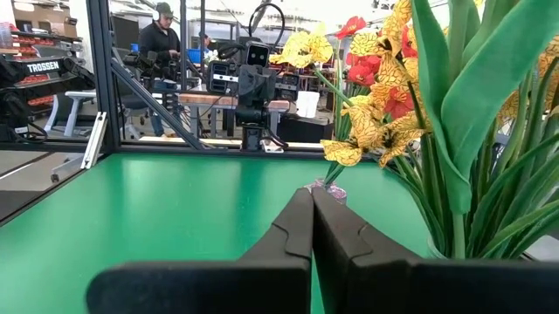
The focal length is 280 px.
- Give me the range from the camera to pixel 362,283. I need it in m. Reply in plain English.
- Pixel 362,283 lies at roughly 0.057 m from the camera.
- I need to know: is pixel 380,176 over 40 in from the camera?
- No
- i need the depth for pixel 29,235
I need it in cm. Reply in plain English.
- The estimated depth of pixel 29,235 from the camera is 38.1 cm.
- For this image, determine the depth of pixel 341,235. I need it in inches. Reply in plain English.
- Pixel 341,235 is at a depth of 2.7 in.
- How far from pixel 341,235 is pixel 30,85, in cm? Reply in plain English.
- The vector from pixel 30,85 to pixel 341,235 has a length of 92.4 cm.
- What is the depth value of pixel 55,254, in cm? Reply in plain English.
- From the viewpoint of this photo, pixel 55,254 is 35.3 cm away.
